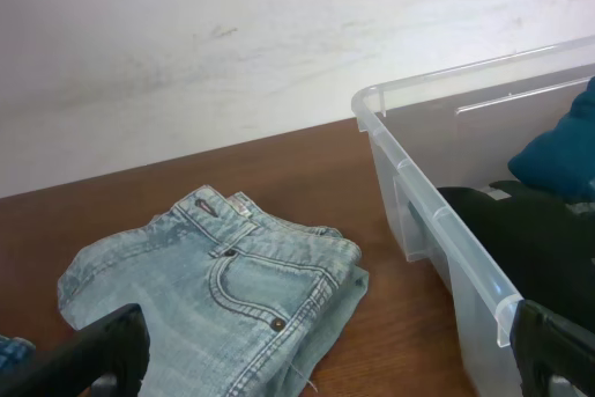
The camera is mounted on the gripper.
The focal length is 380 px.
To put the container at 448,120 dead centre, is aiming the camera a bit more to the right the correct fix?
A) yes
B) no
=> A
Which side of the frame should the arm head for if it wants to avoid the black garment at 543,241: right or left?
A) left
B) right
=> A
